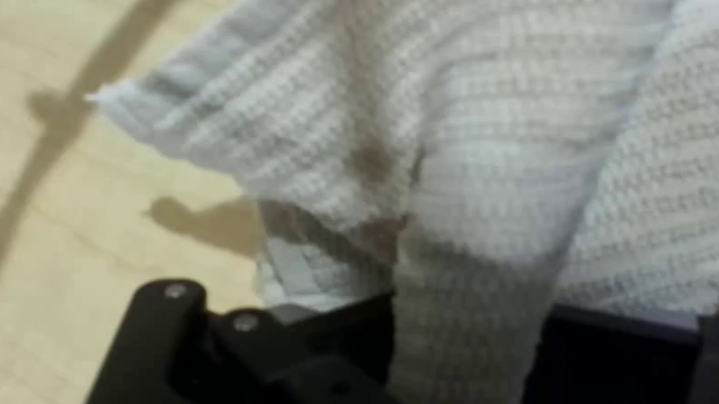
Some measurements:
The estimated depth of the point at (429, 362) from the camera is 0.122 m.
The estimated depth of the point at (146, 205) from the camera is 0.174 m.
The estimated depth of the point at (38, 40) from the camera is 0.184 m.
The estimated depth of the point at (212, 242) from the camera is 0.171 m.
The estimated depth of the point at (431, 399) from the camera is 0.123 m.
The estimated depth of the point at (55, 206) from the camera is 0.178 m.
